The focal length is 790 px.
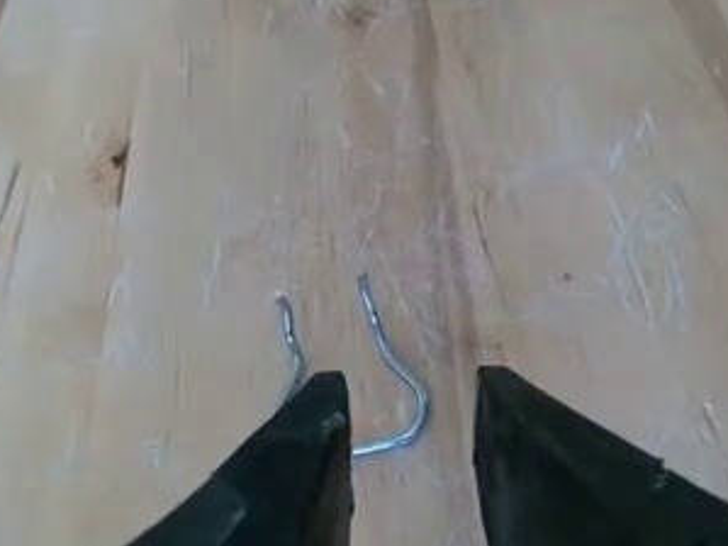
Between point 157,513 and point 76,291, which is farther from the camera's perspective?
point 76,291

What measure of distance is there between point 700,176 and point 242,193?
15.6 cm

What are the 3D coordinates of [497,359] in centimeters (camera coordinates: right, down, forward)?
(3.8, 2.5, 22.9)

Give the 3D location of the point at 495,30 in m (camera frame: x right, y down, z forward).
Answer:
(0.052, -0.096, 0.315)

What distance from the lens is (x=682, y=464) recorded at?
0.657 ft

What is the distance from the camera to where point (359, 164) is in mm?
288

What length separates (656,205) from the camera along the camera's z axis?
249 millimetres

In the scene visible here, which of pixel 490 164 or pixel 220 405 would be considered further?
pixel 490 164

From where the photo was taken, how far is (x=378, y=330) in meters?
0.244

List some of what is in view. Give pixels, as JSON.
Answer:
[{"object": "bent wire hook", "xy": [422, 403]}]

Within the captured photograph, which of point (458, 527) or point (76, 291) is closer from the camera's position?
point (458, 527)

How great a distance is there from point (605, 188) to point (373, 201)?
0.077 meters

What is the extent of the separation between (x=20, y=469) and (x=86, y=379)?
0.113 ft

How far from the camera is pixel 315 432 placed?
0.273 feet

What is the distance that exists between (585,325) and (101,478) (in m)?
0.151

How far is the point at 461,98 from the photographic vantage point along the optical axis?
11.68 inches

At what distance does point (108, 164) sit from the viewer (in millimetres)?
321

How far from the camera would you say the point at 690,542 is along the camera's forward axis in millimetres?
61
